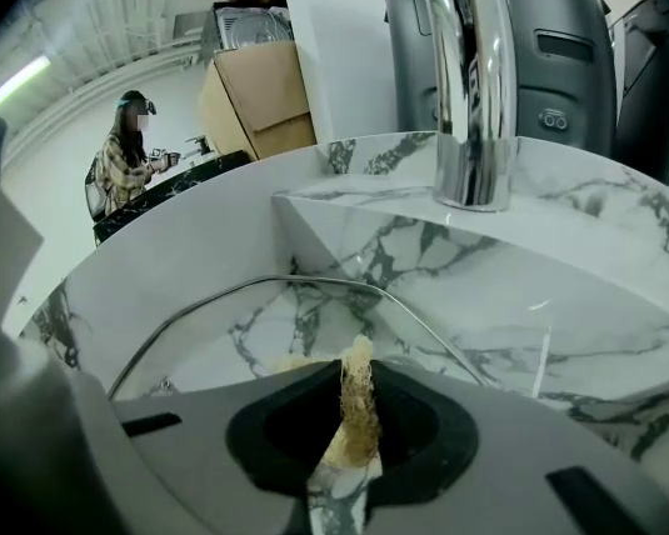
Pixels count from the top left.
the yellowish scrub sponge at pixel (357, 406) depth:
3.6 in
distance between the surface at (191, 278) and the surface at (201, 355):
3.9 in
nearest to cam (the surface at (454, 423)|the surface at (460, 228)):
the surface at (454, 423)
